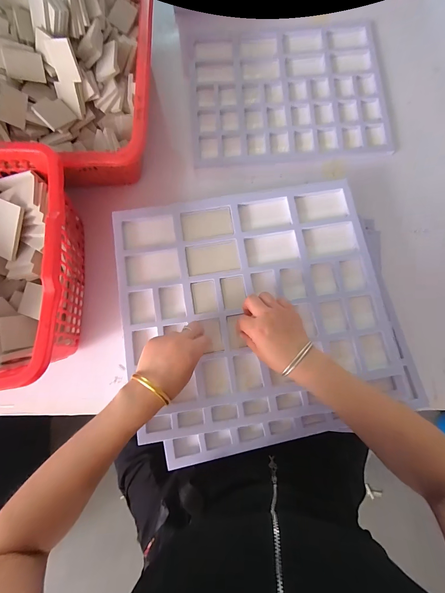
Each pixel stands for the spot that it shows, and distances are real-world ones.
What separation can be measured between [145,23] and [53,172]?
1.105ft

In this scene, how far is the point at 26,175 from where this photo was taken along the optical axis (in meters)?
0.428

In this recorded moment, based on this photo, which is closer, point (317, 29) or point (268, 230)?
point (268, 230)

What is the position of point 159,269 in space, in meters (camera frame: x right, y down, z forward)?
(-0.108, -0.047, 0.461)

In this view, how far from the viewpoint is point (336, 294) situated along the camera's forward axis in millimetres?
455

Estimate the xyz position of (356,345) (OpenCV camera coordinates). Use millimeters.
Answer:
(215, 78, 433)

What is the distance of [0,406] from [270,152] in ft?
2.394

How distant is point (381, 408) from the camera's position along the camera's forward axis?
0.315 meters

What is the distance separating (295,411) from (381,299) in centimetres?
23.3

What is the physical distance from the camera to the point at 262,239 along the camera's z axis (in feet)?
1.558

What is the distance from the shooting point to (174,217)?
478 mm

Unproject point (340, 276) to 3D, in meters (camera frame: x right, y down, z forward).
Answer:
(0.200, -0.034, 0.459)

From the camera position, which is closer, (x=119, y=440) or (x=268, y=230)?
(x=119, y=440)

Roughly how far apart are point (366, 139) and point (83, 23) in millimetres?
561

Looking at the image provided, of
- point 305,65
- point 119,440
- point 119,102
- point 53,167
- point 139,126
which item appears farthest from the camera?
point 305,65

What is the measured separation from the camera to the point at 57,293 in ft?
1.190

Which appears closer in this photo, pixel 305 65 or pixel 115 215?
pixel 115 215

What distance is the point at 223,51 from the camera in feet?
2.034

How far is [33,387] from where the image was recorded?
52.2 cm

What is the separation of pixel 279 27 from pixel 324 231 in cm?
53.0

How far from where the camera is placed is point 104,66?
0.461 metres

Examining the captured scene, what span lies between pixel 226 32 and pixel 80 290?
26.53 inches

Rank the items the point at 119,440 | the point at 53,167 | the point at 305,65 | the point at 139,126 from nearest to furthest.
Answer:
the point at 119,440, the point at 53,167, the point at 139,126, the point at 305,65
